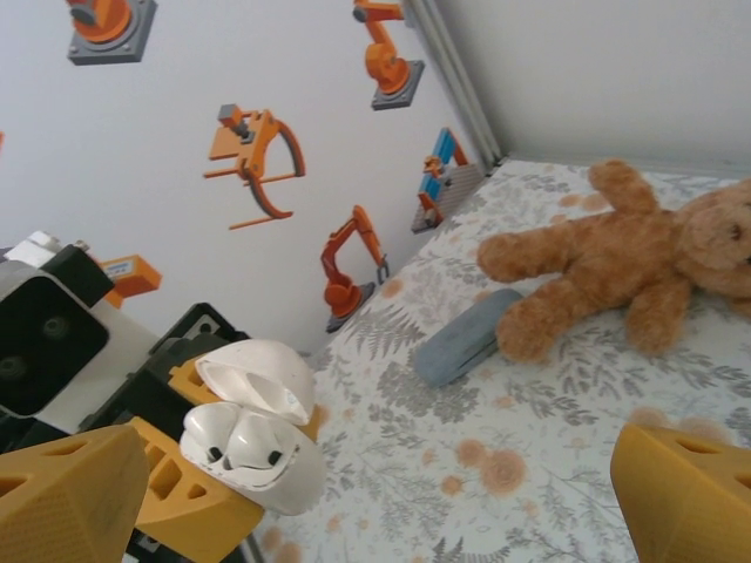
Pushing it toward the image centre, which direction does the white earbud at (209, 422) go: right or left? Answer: Right.
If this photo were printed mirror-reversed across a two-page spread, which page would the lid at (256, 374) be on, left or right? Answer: Right.
